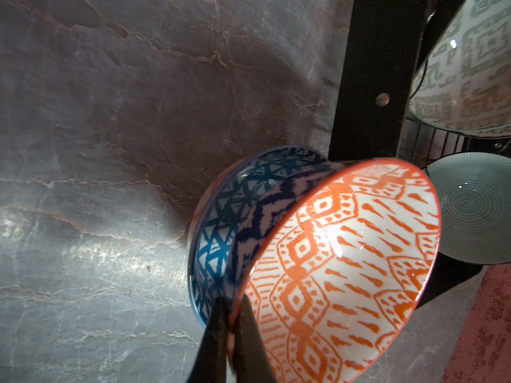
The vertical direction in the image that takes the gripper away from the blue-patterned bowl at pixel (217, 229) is down.
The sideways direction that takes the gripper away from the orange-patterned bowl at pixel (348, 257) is left.
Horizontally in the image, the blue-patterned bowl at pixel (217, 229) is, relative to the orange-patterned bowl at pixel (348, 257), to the left.
